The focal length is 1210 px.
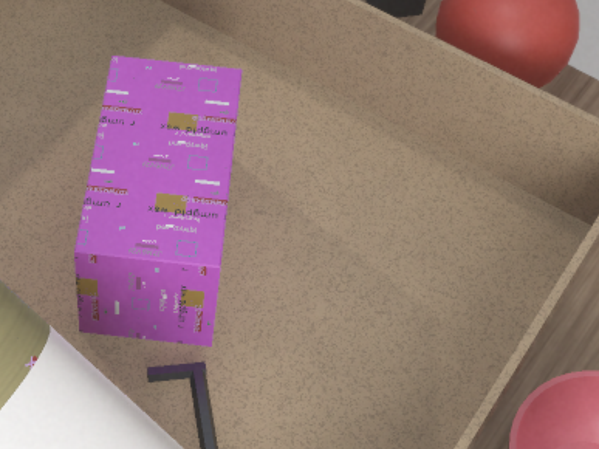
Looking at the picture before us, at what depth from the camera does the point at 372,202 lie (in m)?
0.69

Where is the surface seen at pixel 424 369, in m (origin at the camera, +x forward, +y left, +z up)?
(0.630, -0.065, -0.075)

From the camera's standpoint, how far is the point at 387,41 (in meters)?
0.69

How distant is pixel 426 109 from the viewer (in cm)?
70.5

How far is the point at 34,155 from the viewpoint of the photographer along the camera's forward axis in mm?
683

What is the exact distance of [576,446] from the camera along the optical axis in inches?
24.13

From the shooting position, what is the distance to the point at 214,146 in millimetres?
605

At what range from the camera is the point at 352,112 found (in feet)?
2.39

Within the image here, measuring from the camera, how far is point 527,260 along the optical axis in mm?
679

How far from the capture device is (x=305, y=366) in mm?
623
